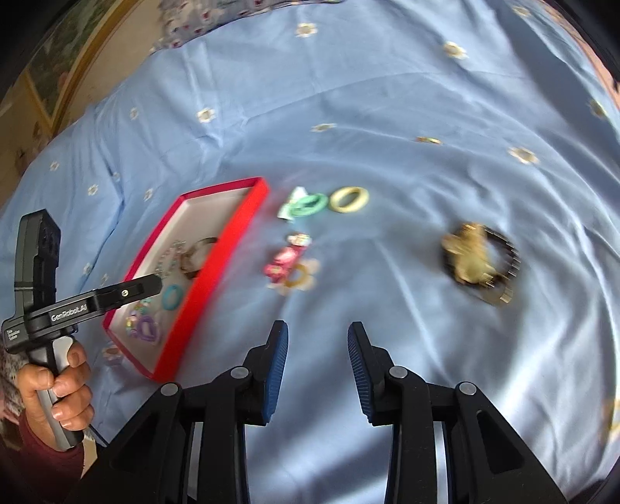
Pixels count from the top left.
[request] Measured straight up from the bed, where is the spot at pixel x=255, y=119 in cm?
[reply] It's 7.7 cm up.
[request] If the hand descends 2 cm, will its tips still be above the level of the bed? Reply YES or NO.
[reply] YES
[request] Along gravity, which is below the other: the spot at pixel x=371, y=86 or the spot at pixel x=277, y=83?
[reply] It's the spot at pixel x=371, y=86.
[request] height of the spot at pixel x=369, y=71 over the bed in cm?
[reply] Its height is 10.6 cm.
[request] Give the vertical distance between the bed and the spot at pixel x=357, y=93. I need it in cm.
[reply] It's 6.8 cm up.
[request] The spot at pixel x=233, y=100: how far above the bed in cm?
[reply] It's 14.6 cm up.
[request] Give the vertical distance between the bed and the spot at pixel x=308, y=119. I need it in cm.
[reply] Its height is 4.2 cm.
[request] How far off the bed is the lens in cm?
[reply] It's 15.1 cm up.
